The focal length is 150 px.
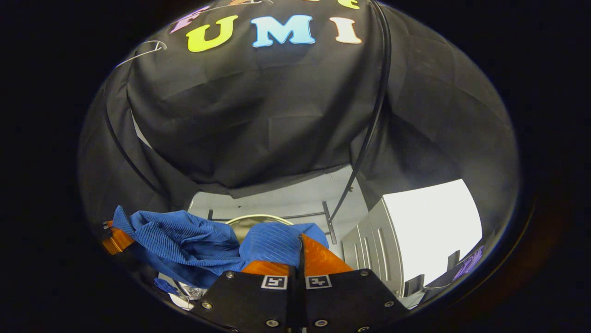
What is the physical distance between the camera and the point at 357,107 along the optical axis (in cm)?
82.5

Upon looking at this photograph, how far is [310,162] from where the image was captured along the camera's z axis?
1.114m

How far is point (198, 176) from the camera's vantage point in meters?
0.960

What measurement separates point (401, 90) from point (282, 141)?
0.834m

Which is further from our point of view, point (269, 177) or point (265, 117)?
point (269, 177)

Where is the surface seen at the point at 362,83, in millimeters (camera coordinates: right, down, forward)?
(410, -610, 698)

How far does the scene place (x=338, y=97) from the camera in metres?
0.759

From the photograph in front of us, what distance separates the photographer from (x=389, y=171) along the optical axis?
0.901 metres

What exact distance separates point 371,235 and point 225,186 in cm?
110.3

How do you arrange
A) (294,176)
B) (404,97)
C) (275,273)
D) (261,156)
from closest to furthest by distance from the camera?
(275,273) < (404,97) < (261,156) < (294,176)

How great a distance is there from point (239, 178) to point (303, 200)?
0.536m

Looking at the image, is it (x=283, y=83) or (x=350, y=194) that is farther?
(x=350, y=194)

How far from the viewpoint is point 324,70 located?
2.044 ft

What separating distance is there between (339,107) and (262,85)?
1.578ft

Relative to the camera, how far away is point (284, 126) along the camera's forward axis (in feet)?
2.741

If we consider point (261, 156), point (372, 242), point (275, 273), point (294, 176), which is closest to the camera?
point (275, 273)

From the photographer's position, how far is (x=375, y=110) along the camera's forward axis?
29.3 cm

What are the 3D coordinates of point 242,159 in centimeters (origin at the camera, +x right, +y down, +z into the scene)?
(-36.5, -8.3, 94.1)

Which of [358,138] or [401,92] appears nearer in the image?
[401,92]

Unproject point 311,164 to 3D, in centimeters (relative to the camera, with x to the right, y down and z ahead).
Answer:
(11.5, -4.7, 113.8)

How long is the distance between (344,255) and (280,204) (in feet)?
2.132

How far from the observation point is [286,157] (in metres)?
1.015

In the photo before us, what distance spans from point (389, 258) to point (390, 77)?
0.999 m
